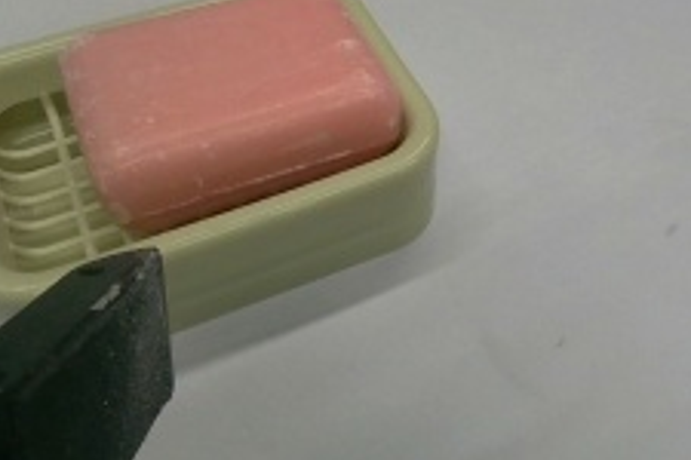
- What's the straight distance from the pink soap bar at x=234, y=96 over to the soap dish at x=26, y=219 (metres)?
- 0.064 m
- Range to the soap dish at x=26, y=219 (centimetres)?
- 17.0 cm
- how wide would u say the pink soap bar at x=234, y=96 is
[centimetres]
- 7.5 cm
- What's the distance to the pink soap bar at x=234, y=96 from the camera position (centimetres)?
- 16.0 cm
